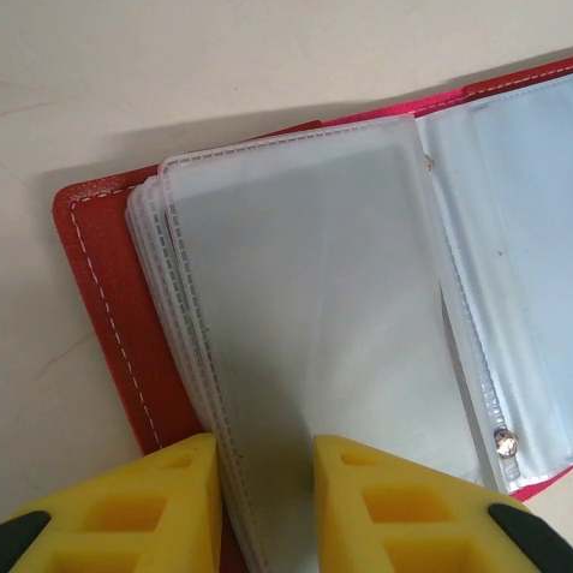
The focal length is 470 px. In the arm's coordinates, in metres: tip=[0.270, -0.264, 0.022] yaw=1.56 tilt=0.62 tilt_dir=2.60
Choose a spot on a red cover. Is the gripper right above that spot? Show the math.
Red cover: pixel (89, 207)
Where the gripper would land: (267, 459)
Gap right in the picture ≈ -0.034 m
Gap up in the picture ≈ 0.050 m
Picture right, in the arm's axes = (cos(yaw), sin(yaw)) = (cos(1.56), sin(1.56)) = (0.011, 1.000)
Picture up, in the arm's axes = (-sin(yaw), cos(yaw)) = (-1.000, 0.011)
Move = gap right * picture right + gap up * picture up = -0.034 * (0.011, 1.000) + 0.050 * (-1.000, 0.011) = (-0.050, -0.033) m
New position = tip + move = (0.270, -0.264) + (-0.050, -0.033) = (0.220, -0.297) m
Distance to move = sqrt((-0.050)^2 + (-0.033)^2) = 0.060 m
Lined up (within 0.02 m)? 0.060 >= 0.02, so no
